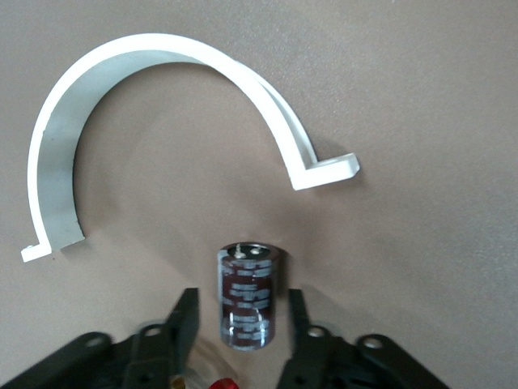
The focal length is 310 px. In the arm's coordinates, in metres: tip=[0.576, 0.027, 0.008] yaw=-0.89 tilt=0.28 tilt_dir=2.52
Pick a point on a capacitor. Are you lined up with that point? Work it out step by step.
Capacitor: pixel (249, 296)
Going straight down, the gripper lands at: (241, 316)
Error right in the picture ≈ 0.009 m
Error up in the picture ≈ 0.019 m
Picture right, in the arm's axes = (cos(yaw), sin(yaw)) = (cos(-0.89), sin(-0.89)) = (0.629, -0.777)
Picture up, in the arm's axes = (-sin(yaw), cos(yaw)) = (0.777, 0.629)
Move = error right * picture right + error up * picture up = 0.009 * (0.629, -0.777) + 0.019 * (0.777, 0.629) = (0.020, 0.005) m
New position = tip + move = (0.576, 0.027) + (0.020, 0.005) = (0.596, 0.032) m
Distance to move = sqrt(0.020^2 + 0.005^2) = 0.021 m
Lined up (within 0.02 m)? 0.021 >= 0.02, so no
